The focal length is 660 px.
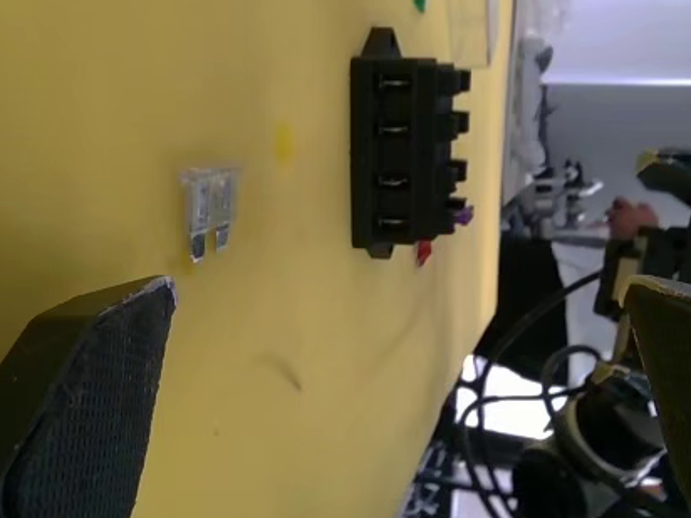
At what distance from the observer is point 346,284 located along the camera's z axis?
0.785 feet

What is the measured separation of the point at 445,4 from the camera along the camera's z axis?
0.370 metres

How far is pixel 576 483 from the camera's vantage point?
445mm

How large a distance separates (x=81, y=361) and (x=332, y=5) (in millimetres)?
177

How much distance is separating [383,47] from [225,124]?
0.368 feet

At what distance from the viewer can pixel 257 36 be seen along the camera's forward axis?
0.164 m

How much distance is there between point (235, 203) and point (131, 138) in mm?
39

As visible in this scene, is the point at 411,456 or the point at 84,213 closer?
the point at 84,213

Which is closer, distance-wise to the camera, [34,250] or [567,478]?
[34,250]

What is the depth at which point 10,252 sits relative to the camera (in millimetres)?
95

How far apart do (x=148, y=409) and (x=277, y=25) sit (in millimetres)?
121

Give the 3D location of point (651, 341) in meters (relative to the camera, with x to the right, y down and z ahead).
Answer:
(0.044, 0.012, 0.096)

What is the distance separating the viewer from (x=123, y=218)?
0.387 feet

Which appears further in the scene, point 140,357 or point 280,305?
point 280,305

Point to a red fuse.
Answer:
[423,252]

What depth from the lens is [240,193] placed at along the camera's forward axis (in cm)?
15.8

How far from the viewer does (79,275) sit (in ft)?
0.354

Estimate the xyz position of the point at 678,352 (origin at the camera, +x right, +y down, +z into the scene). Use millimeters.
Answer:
(44, 12, 87)
